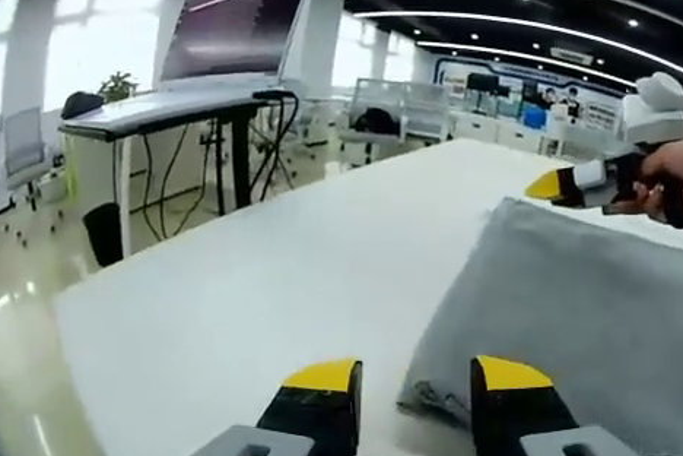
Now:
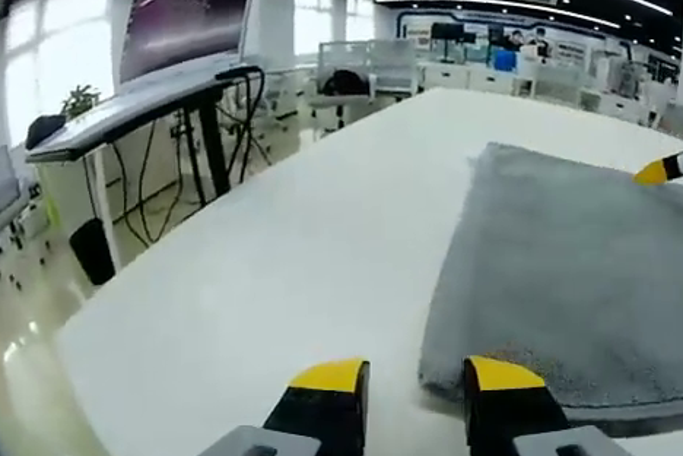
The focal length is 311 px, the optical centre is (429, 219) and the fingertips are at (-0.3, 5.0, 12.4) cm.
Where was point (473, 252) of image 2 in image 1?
[471, 296]
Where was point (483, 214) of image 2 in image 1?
[488, 263]
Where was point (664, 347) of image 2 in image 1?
[648, 408]
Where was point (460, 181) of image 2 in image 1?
[472, 230]
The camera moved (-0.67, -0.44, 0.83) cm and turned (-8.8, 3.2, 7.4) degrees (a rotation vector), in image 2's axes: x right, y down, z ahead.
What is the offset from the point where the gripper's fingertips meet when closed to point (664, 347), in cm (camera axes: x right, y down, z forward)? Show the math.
Match in image 1: (648, 408)
Lens distortion: too large to triangulate
Estimated depth ~ 13.1 cm
Right of the camera ~ 13.8 cm
Down from the camera ~ 7.5 cm
From the fingertips = (right, down, depth) - fingertips = (13.8, 7.5, 13.1) - (-0.3, 5.0, 12.4) = (14.1, 2.5, 0.7) cm
Would closing now pinch that exact spot? no
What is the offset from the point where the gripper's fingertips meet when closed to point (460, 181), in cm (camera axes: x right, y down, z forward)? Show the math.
Match in image 1: (472, 230)
Lens distortion: small
With the camera's turn undone = (472, 230) rotated by (8.8, -3.2, -7.4) degrees = (453, 178)
Shift in x = 453 - 460 = -7 px, too small to triangulate
Estimated depth ~ 32.2 cm
Right of the camera = (x - centre x) * depth / focal length = (460 - 429) * 32.2 / 311 = 3.2 cm
Down from the camera = (y - centre y) * depth / focal length = (181 - 219) * 32.2 / 311 = -3.9 cm
From the fingertips = (right, down, depth) - fingertips = (3.2, -3.9, 32.2) - (-0.3, 5.0, 12.4) = (3.5, -8.9, 19.8) cm
Would closing now pinch that exact spot? no
